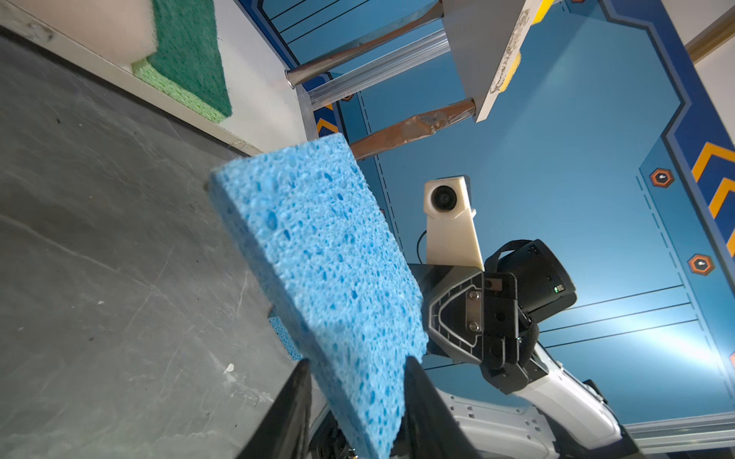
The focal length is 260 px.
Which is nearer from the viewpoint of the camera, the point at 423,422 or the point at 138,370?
the point at 423,422

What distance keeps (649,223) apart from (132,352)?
958 millimetres

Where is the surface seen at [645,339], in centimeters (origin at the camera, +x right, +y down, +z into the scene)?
(66.5, 24.7, 59.5)

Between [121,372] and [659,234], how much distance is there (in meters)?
0.973

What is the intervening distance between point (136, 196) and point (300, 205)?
199mm

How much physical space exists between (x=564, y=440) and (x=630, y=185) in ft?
1.932

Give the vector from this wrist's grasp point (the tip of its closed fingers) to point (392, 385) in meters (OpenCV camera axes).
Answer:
(0.014, 0.012, 0.012)

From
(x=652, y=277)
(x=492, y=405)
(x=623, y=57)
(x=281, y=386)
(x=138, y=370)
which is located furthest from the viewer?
(x=623, y=57)

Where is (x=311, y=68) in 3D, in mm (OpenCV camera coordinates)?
(-88, -274, 478)

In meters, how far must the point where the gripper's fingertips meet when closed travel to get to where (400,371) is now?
0.029

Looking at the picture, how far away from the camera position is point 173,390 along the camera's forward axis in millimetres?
199

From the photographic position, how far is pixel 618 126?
641 mm

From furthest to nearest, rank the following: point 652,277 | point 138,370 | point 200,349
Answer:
point 652,277, point 200,349, point 138,370

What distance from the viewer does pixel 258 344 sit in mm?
297

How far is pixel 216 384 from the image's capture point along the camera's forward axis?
23.4cm

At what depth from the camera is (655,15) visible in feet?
2.089

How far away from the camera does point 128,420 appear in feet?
0.551

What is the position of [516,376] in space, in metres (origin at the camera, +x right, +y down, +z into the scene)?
(0.170, 0.153, 0.277)

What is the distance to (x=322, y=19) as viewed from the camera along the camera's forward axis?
626 mm

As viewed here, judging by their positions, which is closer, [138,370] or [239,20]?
[138,370]

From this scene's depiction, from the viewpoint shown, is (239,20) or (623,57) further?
(623,57)

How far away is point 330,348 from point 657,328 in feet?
2.885

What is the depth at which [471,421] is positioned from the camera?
1.262ft

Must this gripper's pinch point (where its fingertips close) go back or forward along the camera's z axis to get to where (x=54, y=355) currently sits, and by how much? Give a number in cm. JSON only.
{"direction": "forward", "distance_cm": 5.0}

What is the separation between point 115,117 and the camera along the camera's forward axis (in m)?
0.212

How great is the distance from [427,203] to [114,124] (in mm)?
270

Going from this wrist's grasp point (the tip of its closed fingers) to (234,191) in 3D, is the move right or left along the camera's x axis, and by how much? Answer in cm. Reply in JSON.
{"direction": "left", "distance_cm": 3.8}
